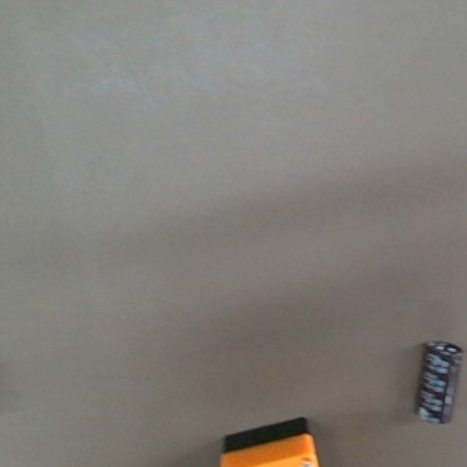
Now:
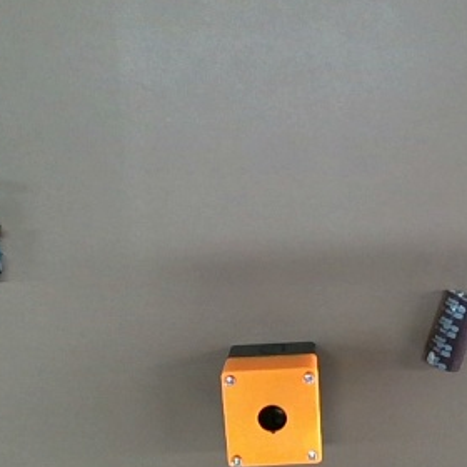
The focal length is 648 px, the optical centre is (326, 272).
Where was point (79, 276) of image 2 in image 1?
[58, 398]
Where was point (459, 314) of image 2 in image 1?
[442, 368]
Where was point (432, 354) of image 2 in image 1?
[423, 410]
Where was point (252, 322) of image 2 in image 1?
[241, 410]
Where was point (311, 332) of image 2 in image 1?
[300, 407]
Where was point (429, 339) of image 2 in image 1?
[417, 394]
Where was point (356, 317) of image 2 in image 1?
[342, 386]
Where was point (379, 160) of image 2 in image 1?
[337, 232]
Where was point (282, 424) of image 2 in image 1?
out of view
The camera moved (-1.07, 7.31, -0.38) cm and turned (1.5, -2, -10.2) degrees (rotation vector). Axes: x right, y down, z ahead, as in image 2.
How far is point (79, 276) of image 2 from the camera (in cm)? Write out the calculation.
Match in image 1: (58, 398)
Lens distortion: small
Without the rotation = (58, 398) rotated by (-1.5, 2, 10.2) degrees = (64, 367)
Shift in y = 367 - 276 = 91 px
Pixels from centre = 367 - 272 = 95 px
Depth = (focal length * move down - pixels from centre * move ahead) / shift = (648 * 7.31 - 95 * (-0.38)) / 91 = (4736.88 - (-36.1)) / 91 = 4772.98 / 91 = 52.5 cm
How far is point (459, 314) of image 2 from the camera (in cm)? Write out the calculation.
Match in image 1: (442, 368)
Lens distortion: small
Without the rotation = (442, 368) rotated by (-1.5, 2, 10.2) degrees = (445, 407)
Shift in y = 407 - 314 = 93 px
Pixels from centre = 407 - 272 = 135 px
Depth = (focal length * move down - pixels from centre * move ahead) / shift = (648 * 7.31 - 135 * (-0.38)) / 93 = (4736.88 - (-51.3)) / 93 = 4788.18 / 93 = 51.5 cm
